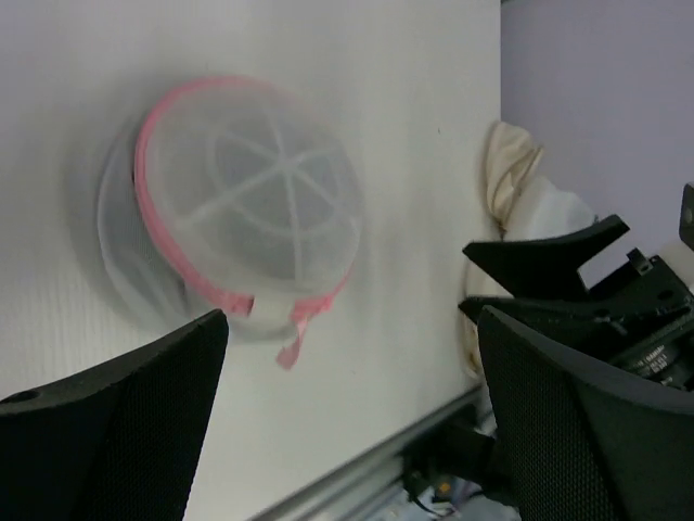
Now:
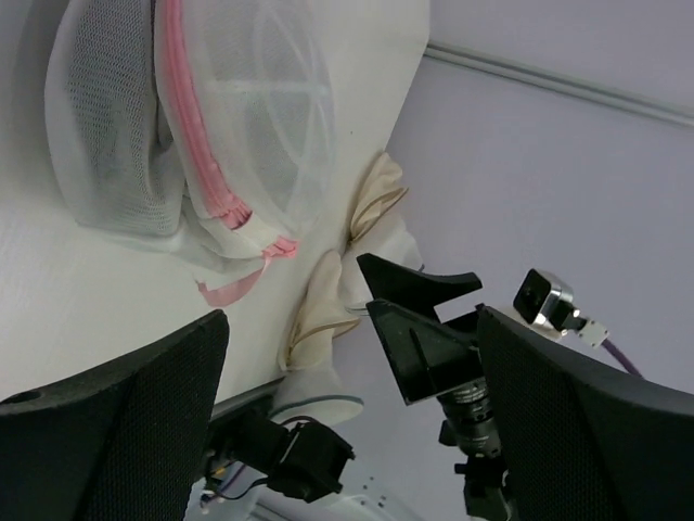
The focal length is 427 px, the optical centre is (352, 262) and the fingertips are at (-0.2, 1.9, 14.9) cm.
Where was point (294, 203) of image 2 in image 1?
[302, 266]
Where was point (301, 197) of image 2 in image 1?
[309, 256]
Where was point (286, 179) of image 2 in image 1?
[282, 252]
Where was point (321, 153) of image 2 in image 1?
[319, 210]
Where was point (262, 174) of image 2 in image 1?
[252, 262]
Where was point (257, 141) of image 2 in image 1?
[237, 240]
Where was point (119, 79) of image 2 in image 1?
[135, 247]
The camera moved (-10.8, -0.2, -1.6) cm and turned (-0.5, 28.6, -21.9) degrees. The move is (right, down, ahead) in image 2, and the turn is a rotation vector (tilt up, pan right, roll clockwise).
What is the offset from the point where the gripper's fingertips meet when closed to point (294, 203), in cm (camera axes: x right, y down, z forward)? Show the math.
In image 1: (302, 266)
Lens distortion: small
With the camera's turn undone = (302, 266) rotated by (0.5, -28.6, 21.9) degrees = (60, 193)
Parallax in x = 60 - 294 = -234 px
Pixels from centre = 60 - 352 = -292 px
Depth = (focal length · move right - pixels from centre · move ahead) / parallax = (427 · (-10.8) - (-292) · (-1.6)) / (-234) = (-4611.6 - 467.2) / (-234) = -5078.8 / (-234) = 21.7 cm
Right of the camera = (x - centre x) · depth / focal length = (294 - 352) · 21.7 / 427 = -2.9 cm
Down from the camera = (y - centre y) · depth / focal length = (203 - 262) · 21.7 / 427 = -3.0 cm
From the fingertips = (right, down, depth) - fingertips = (-2.9, -3.0, 21.7) - (-0.2, 1.9, 14.9) = (-2.7, -4.9, 6.8) cm
Is that point where the fingertips would close? no
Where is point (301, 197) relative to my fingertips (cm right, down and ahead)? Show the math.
In image 1: (309, 256)
Lens distortion: small
With the camera's turn undone = (309, 256) rotated by (0.5, -28.6, 21.9) degrees = (74, 186)
Parallax in x = 74 - 301 = -227 px
Pixels from centre = 74 - 352 = -278 px
Depth = (focal length · move right - pixels from centre · move ahead) / parallax = (427 · (-10.8) - (-278) · (-1.6)) / (-227) = (-4611.6 - 444.8) / (-227) = -5056.4 / (-227) = 22.3 cm
Right of the camera = (x - centre x) · depth / focal length = (301 - 352) · 22.3 / 427 = -2.7 cm
Down from the camera = (y - centre y) · depth / focal length = (197 - 262) · 22.3 / 427 = -3.4 cm
From the fingertips = (right, down, depth) - fingertips = (-2.7, -3.4, 22.3) - (-0.2, 1.9, 14.9) = (-2.5, -5.3, 7.4) cm
Is that point where the fingertips would close? no
